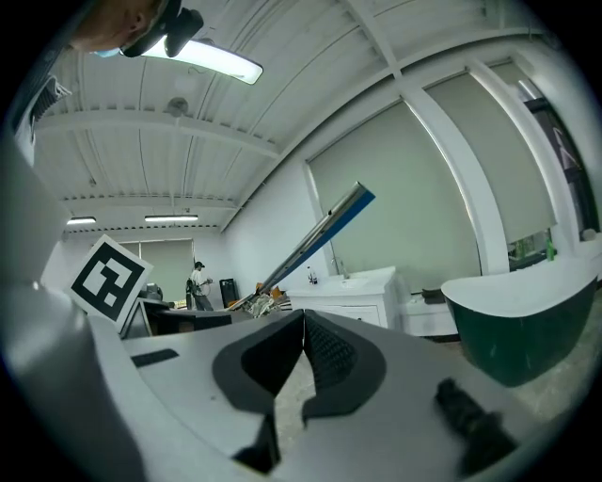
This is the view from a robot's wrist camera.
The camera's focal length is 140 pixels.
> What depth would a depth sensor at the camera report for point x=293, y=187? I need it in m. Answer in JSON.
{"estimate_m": 2.14}
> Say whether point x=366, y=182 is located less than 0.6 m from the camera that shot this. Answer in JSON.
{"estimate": false}
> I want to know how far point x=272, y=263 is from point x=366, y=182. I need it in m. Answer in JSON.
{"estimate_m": 2.04}
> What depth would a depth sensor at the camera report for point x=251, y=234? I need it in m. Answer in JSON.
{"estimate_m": 3.15}
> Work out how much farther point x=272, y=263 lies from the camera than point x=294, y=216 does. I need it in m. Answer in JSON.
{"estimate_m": 0.47}
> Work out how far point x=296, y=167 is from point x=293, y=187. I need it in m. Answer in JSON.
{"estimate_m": 0.33}
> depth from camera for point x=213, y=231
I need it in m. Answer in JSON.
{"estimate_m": 4.47}
